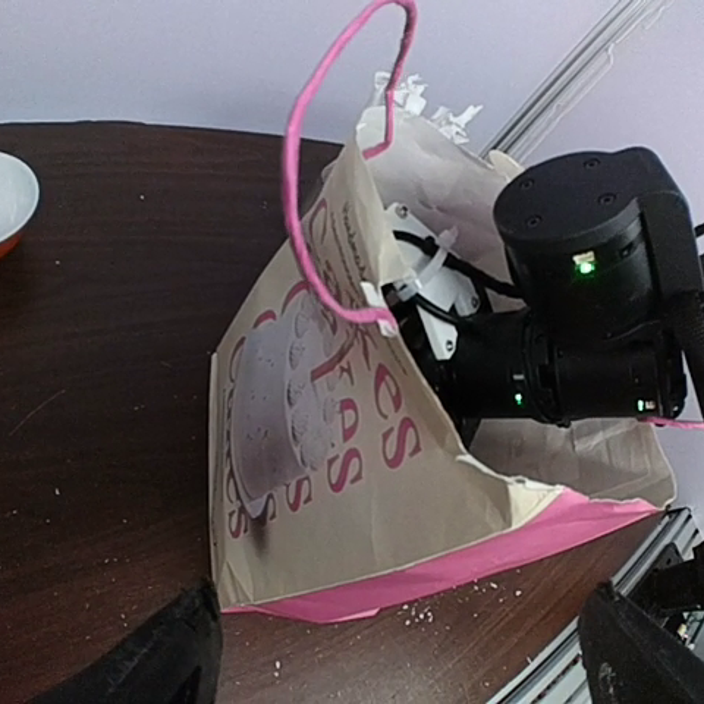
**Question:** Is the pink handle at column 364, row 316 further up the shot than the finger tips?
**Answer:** Yes.

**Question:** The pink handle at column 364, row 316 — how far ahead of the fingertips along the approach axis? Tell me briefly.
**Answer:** Roughly 9.0 cm ahead of the tips.

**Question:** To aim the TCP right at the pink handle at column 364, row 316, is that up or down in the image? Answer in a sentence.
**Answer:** Move up in the image.

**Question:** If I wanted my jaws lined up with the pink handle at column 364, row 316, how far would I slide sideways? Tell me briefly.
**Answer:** Maybe 1.3 cm left.

